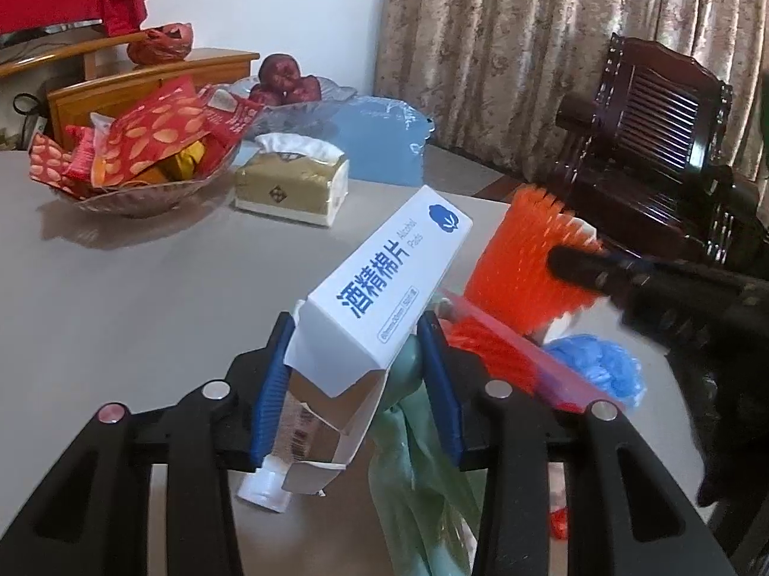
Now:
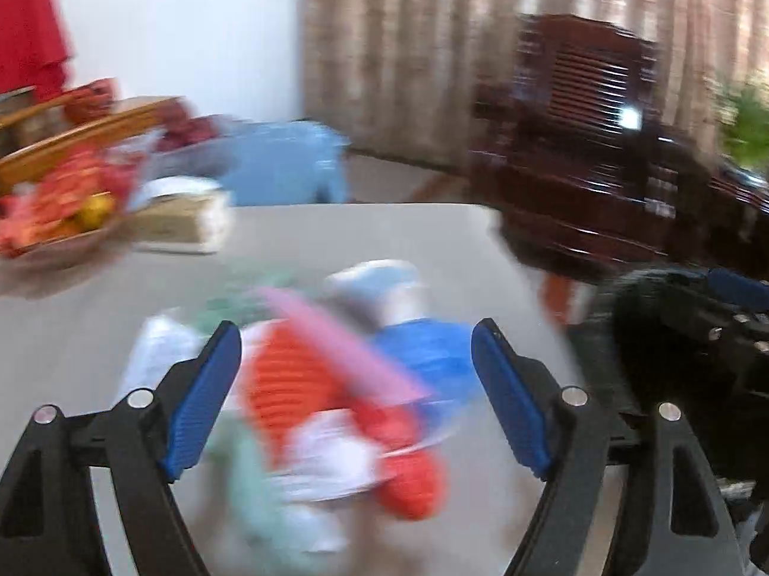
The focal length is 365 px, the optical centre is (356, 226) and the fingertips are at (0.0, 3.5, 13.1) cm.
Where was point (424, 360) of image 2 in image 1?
[598, 379]
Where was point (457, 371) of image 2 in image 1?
[620, 391]
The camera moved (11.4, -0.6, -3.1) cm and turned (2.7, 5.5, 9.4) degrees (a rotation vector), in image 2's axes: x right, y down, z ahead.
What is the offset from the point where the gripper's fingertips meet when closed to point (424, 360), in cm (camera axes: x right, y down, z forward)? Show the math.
In image 1: (598, 379)
Lens distortion: too large to triangulate
Depth by eye ≈ 24.1 cm
Right of the camera ≈ 4.7 cm
Down from the camera ≈ 9.5 cm
Offset = (right, down, depth) − fingertips = (4.7, 9.5, 24.1) − (0.0, 3.5, 13.1) = (4.7, 6.0, 11.0) cm
If I closed now, would that point be between the fingertips? no
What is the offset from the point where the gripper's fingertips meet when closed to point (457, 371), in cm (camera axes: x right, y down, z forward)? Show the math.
In image 1: (620, 391)
Lens distortion: too large to triangulate
Depth by eye ≈ 23.5 cm
Right of the camera ≈ 7.1 cm
Down from the camera ≈ 10.2 cm
Offset = (right, down, depth) − fingertips = (7.1, 10.2, 23.5) − (0.0, 3.5, 13.1) = (7.1, 6.7, 10.4) cm
If I closed now, would that point be between the fingertips? no
